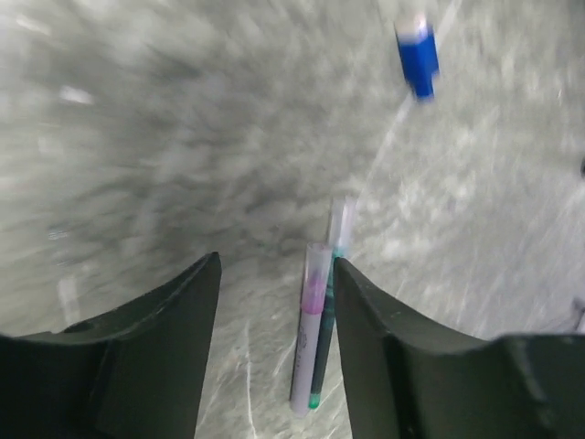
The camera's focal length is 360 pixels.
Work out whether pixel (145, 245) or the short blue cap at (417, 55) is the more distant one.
short blue cap at (417, 55)
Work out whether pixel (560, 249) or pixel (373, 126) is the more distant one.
pixel (560, 249)
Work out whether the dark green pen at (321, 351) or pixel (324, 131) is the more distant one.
dark green pen at (321, 351)
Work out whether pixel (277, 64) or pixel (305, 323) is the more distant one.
pixel (305, 323)
